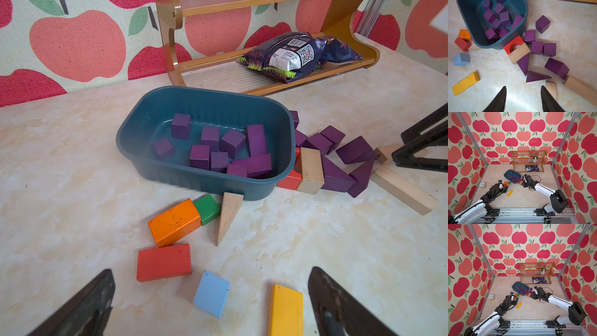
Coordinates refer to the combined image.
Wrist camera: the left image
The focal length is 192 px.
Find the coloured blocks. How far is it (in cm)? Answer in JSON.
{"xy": [173, 222], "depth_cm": 23.0}
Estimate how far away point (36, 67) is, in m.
0.427
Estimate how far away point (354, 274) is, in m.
0.222
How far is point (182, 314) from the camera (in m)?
0.202
